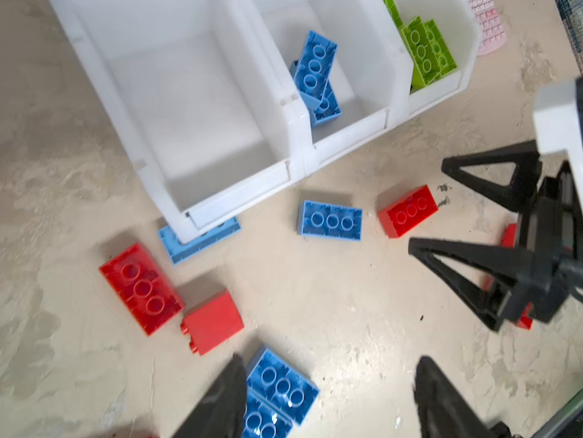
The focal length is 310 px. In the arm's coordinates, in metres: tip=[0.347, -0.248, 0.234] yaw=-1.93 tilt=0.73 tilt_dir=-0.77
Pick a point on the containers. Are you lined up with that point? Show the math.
Containers: pixel (235, 187)
Spot straight below the gripper: (250, 296)
Offset right in the image ≈ -0.020 m
Offset up in the image ≈ 0.088 m
Image right, in the arm's axes = (cos(yaw), sin(yaw)) = (cos(-1.93), sin(-1.93)) = (-0.352, -0.936)
Image up, in the arm's axes = (-sin(yaw), cos(yaw)) = (0.936, -0.352)
Move = offset right × image right + offset up × image up = -0.020 × (-0.352, -0.936) + 0.088 × (0.936, -0.352) = (0.089, -0.012) m
Goal = tip + move = (0.347, -0.248) + (0.089, -0.012) = (0.436, -0.260) m
Distance to move = √(0.089² + (-0.012)²) = 0.090 m
Lined up (within 0.02 m)? 0.090 ≥ 0.02, so no
